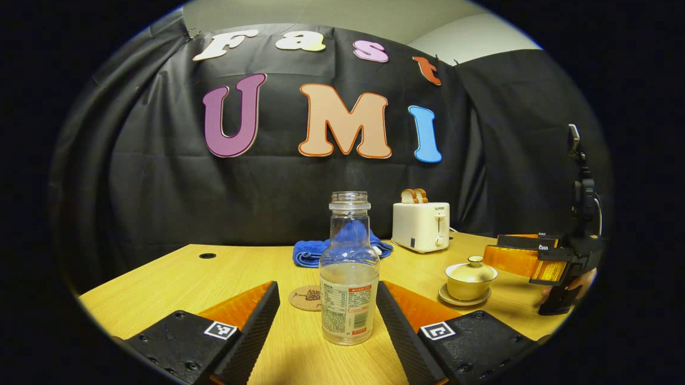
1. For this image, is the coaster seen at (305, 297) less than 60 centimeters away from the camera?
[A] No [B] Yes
[B] Yes
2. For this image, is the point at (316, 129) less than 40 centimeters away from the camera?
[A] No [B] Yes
[A] No
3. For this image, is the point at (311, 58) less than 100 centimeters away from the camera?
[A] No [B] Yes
[B] Yes
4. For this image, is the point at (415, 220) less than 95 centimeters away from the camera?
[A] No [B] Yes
[B] Yes
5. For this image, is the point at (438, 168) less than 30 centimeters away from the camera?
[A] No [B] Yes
[A] No
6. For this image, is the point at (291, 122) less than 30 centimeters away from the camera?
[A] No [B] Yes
[A] No
